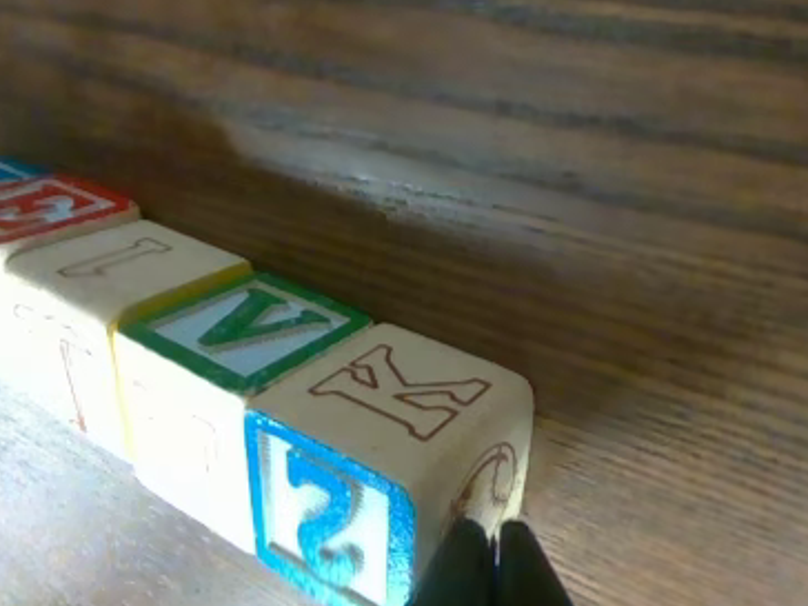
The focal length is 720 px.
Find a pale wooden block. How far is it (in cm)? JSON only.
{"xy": [391, 427], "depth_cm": 9.6}
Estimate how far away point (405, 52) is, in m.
0.102
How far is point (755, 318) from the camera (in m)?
0.088
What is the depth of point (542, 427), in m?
0.112
